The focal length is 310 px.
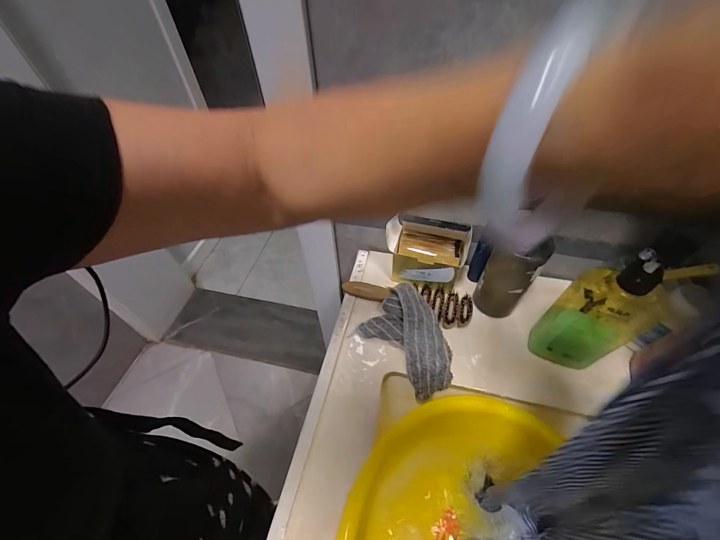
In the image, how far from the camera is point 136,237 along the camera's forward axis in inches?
7.36

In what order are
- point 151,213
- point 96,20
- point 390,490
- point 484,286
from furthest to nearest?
point 484,286 > point 390,490 > point 96,20 > point 151,213

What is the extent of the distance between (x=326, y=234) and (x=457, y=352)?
0.90 m

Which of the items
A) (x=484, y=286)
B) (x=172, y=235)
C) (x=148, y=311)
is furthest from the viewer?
(x=148, y=311)

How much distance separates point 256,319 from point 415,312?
1062 millimetres

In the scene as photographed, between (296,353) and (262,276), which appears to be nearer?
(296,353)

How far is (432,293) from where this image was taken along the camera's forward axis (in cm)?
52.9

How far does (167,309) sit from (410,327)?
122.4 centimetres

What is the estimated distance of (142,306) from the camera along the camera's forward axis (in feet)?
4.06

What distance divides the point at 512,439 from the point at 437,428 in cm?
11.2

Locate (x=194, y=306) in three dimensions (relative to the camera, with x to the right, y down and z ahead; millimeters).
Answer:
(-731, 164, 1383)

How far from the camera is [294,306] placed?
4.752 ft

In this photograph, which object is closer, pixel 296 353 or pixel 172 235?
pixel 172 235

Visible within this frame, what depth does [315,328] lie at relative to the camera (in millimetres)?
1340

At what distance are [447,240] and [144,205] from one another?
1.449 feet

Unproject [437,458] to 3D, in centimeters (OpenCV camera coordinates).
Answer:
(11.1, 27.2, 45.1)

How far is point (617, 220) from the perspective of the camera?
44.0cm

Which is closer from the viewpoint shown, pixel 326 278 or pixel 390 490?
pixel 390 490

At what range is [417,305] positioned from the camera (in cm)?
47.8

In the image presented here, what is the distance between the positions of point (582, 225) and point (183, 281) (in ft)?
4.68

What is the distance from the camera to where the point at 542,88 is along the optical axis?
3.11 inches

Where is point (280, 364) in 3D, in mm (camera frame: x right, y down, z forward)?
(-325, 384, 1268)

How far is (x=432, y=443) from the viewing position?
43.7cm
